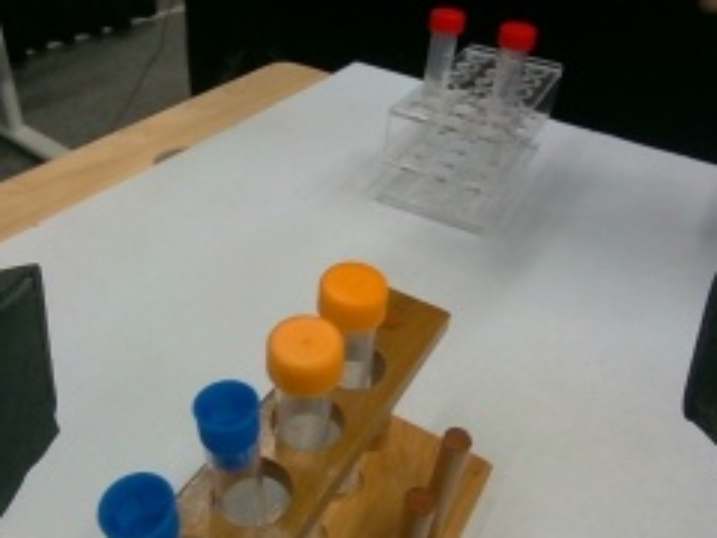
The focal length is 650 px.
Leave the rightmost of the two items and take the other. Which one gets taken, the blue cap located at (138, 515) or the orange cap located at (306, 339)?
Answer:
the blue cap
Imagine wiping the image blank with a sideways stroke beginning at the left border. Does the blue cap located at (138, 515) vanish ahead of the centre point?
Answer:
yes
